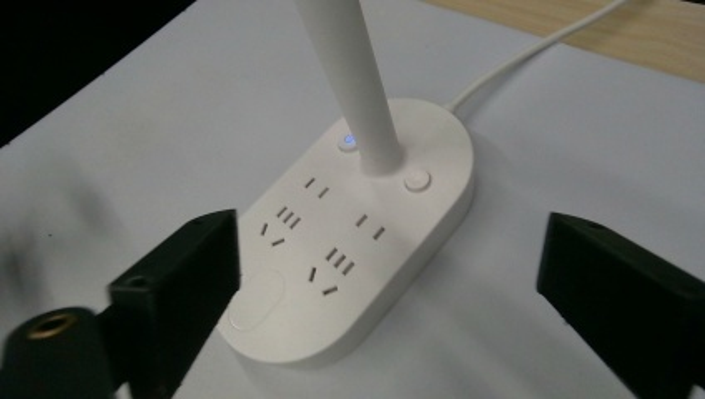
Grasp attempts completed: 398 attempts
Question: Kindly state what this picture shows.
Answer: The picture shows a white power outlet base with an upright stem and a cable, viewed between two dark gripper fingers.

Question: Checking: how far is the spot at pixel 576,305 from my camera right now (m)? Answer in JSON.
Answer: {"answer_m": 0.084}

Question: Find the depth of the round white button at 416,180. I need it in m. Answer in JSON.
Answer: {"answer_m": 0.195}

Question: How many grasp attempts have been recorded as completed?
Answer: A total of 398 grasp attempts have been completed.

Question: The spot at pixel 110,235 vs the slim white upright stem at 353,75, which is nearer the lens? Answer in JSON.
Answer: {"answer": "slim white upright stem at 353,75"}

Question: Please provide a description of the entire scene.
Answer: A white device with a rounded, elongated base and an upright stem rests on a pale surface, with several power outlet slots on its top face. A white cable extends from the base toward the upper right, where a strip of wood-toned surface is visible. Dark gripper fingers appear at the left and right edges of the view.

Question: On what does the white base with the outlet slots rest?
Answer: The white base rests on a pale, flat surface.

